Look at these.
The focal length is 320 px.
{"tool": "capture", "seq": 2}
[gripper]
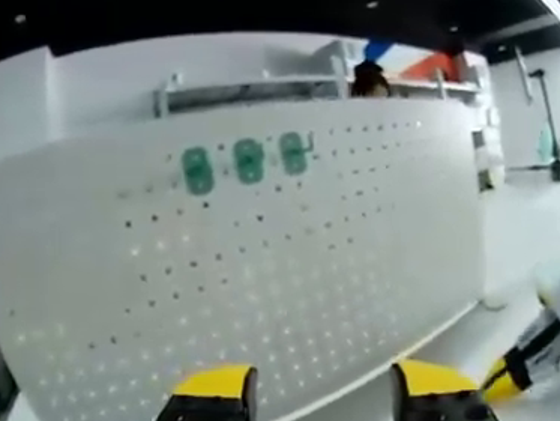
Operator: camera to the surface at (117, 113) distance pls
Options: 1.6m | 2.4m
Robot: 2.4m
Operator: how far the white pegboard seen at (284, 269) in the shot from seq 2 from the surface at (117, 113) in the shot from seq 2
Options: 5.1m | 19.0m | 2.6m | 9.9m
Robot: 2.6m
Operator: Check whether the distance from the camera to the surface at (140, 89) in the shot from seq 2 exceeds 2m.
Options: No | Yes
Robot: Yes
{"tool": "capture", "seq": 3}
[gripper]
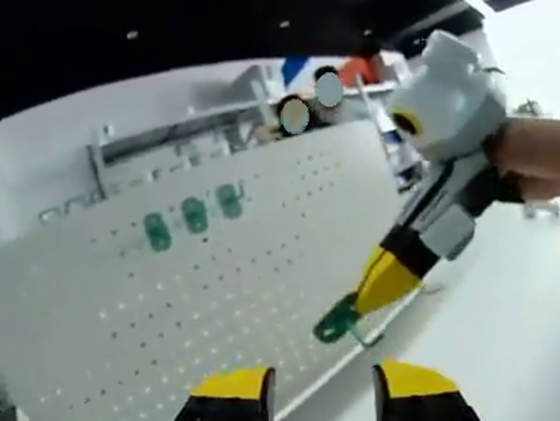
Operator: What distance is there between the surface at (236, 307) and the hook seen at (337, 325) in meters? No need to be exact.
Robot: 0.2m
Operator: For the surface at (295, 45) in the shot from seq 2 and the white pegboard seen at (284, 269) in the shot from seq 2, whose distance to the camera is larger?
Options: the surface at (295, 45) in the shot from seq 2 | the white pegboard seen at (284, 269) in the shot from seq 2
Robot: the surface at (295, 45) in the shot from seq 2
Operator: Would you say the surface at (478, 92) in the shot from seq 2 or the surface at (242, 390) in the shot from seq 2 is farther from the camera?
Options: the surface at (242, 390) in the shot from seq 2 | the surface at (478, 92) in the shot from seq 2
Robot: the surface at (478, 92) in the shot from seq 2
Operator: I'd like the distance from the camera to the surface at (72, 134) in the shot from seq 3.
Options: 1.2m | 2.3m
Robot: 2.3m
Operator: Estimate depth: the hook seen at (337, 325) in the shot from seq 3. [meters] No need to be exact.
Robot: 0.2m
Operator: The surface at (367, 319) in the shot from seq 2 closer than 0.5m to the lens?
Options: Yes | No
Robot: Yes
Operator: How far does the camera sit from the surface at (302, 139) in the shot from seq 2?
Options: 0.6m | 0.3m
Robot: 0.3m
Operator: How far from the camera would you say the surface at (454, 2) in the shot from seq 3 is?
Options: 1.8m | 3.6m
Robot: 3.6m
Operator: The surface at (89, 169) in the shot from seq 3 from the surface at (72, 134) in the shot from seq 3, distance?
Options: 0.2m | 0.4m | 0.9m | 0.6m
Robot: 0.4m
